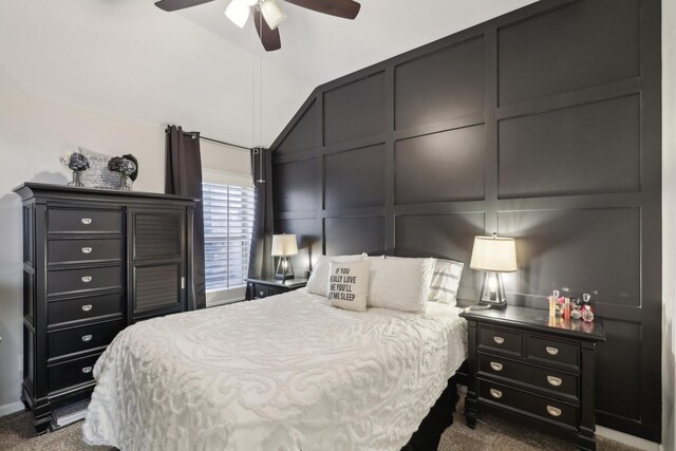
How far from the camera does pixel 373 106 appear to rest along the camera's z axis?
3281 millimetres

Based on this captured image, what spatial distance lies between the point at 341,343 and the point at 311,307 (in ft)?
2.63

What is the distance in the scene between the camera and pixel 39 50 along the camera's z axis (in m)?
2.31

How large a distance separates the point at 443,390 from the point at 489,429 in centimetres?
47

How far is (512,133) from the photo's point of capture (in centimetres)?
246

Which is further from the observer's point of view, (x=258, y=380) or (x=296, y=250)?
(x=296, y=250)

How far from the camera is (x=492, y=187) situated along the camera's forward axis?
253 cm

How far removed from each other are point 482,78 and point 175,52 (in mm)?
2649

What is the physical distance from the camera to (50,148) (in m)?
2.61

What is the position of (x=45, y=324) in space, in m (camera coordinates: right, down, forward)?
(-2.03, 0.69, 2.19)

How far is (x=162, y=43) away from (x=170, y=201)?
1.33m

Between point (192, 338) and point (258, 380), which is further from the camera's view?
point (192, 338)

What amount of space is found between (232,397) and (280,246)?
2544mm

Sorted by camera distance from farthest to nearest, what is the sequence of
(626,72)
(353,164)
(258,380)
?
1. (353,164)
2. (626,72)
3. (258,380)

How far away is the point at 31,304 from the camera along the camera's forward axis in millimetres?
2281

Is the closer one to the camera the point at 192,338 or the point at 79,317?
the point at 192,338

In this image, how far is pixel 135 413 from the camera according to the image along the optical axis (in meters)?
1.48

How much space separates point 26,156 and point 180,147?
1208mm

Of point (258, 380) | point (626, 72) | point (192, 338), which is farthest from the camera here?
point (626, 72)

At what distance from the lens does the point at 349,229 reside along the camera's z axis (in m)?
3.47

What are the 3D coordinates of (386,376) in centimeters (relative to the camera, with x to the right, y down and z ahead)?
(23, 74, 153)

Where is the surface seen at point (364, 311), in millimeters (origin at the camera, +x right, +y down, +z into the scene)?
(201, 638, 2346)

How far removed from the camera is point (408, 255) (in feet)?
9.89
